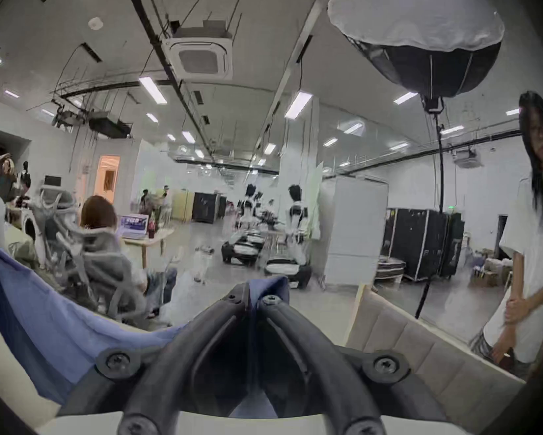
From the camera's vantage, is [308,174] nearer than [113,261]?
No

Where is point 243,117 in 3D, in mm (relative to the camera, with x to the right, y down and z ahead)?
(-1058, -3866, 6544)

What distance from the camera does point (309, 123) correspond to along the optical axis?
5.50 metres

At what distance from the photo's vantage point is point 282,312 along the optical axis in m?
0.08

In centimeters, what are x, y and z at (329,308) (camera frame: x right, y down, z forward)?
(74.6, 116.0, 214.9)

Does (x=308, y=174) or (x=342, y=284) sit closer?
(x=342, y=284)

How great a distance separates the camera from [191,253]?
3559 millimetres

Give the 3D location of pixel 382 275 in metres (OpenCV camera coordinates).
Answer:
(2.058, 1.088, 2.996)

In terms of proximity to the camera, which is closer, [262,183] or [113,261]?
[113,261]

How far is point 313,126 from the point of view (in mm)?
5516

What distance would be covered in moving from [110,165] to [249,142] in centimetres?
578.5

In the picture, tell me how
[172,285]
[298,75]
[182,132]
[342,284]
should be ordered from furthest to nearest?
[182,132], [298,75], [342,284], [172,285]

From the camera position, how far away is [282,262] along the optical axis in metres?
2.87

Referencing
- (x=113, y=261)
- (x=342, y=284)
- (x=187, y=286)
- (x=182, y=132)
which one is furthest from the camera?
(x=182, y=132)

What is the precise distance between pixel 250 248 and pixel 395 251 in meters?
3.07

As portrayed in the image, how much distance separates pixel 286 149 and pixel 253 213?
10.285ft

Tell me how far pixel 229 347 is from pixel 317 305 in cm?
248.5

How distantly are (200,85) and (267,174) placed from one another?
4236mm

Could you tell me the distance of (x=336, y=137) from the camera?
6288 mm

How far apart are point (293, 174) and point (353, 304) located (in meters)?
4.23

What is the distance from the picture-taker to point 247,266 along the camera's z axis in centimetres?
342.5

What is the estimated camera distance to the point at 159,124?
19.206 feet

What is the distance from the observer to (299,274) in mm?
2606
